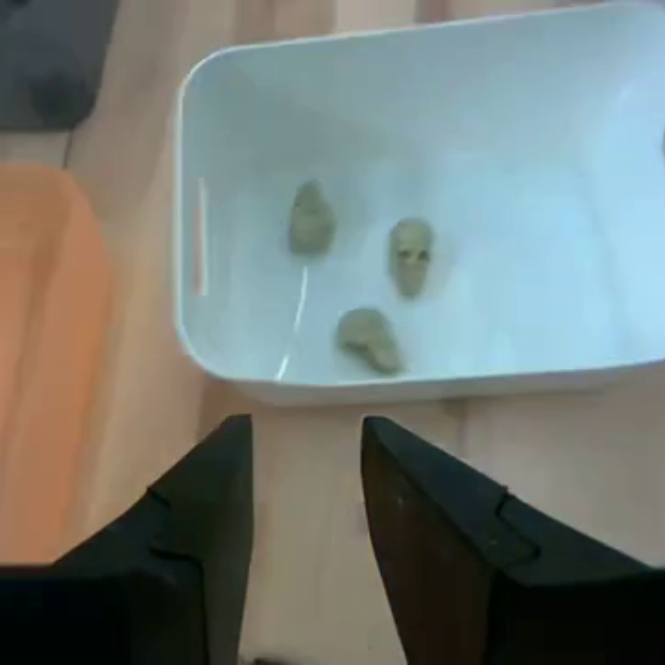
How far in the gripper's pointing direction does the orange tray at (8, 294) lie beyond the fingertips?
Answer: 201 mm.
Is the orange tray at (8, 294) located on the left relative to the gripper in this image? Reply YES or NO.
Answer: YES.
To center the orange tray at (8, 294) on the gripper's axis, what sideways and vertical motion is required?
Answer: Left: 138 mm and down: 29 mm.
